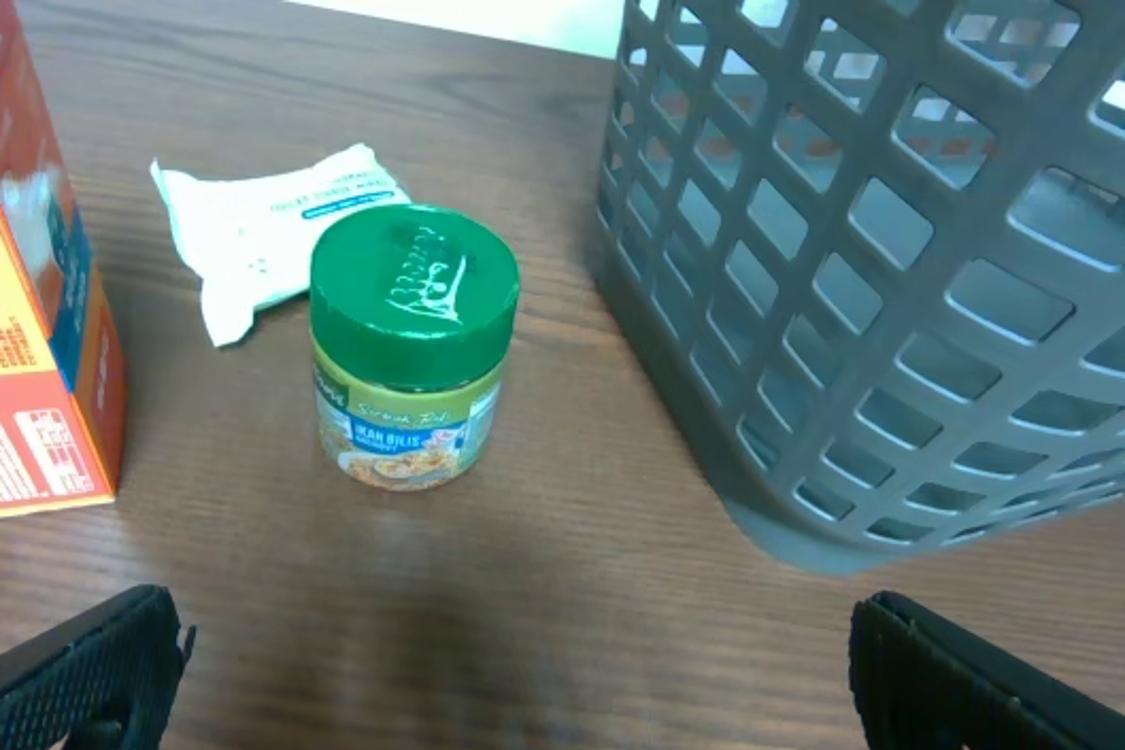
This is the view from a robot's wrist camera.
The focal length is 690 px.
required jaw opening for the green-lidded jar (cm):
6.0
